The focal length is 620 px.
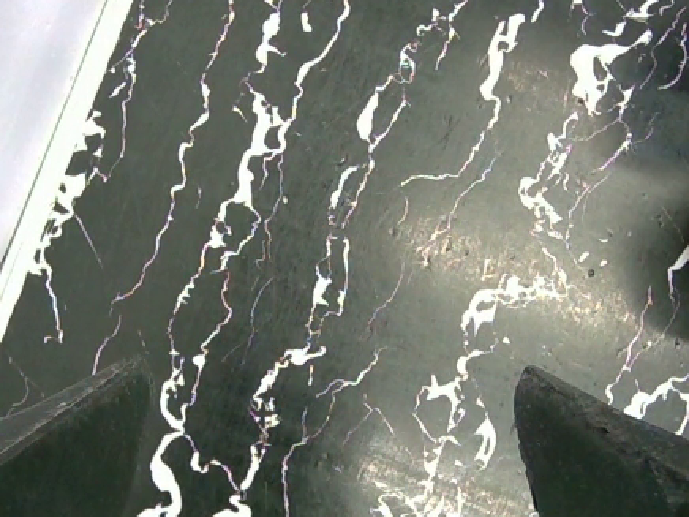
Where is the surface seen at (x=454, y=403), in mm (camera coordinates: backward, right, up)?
(-349, 62, -83)

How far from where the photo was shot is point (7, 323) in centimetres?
34.9

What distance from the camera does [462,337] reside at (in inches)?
13.81

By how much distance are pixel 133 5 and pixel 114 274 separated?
15.3cm

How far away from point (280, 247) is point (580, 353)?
0.181 m

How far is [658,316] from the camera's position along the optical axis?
13.90 inches

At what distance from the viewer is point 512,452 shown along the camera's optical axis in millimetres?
348

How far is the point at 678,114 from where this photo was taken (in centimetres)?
35.9

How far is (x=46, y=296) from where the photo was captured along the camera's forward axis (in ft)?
1.144

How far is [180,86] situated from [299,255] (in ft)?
0.384

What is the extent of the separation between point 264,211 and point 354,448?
5.66 inches

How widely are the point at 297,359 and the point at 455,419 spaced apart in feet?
0.316

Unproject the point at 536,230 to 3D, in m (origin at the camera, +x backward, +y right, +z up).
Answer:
(-0.355, 0.109, 0.016)

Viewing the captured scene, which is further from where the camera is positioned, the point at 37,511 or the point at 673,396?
the point at 673,396

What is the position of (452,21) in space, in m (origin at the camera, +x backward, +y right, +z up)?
(-0.360, 0.061, 0.134)

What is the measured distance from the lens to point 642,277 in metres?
0.354

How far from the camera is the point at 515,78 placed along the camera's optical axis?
1.177ft

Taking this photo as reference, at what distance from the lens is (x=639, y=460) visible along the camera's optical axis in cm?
8.7

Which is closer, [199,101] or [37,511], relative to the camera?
[37,511]

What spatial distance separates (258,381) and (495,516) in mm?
156
